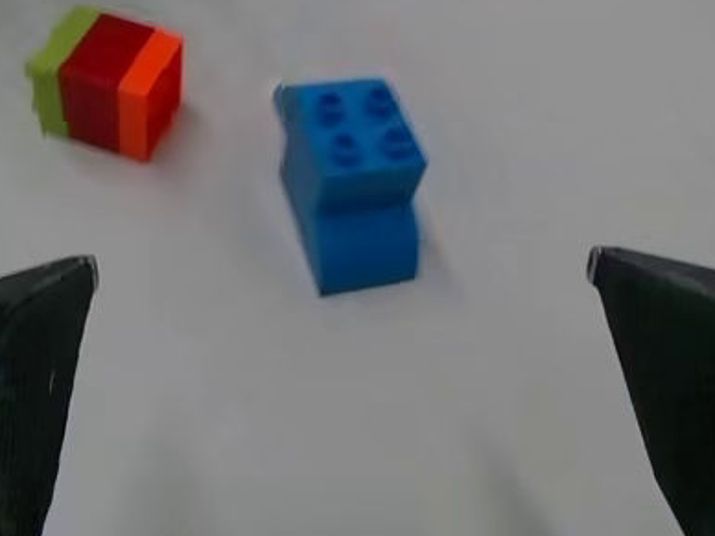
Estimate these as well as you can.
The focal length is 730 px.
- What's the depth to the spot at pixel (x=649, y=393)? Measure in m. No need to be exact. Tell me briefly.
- Around 0.09 metres.
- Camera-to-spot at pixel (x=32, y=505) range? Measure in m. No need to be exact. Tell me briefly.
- Roughly 0.08 metres.
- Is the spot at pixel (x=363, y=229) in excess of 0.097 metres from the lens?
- yep
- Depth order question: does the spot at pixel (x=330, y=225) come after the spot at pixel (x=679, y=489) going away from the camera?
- yep
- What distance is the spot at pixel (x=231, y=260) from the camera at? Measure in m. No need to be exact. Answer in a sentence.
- It's 0.22 metres away.
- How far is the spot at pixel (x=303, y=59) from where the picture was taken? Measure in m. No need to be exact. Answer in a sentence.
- The depth is 0.27 metres.
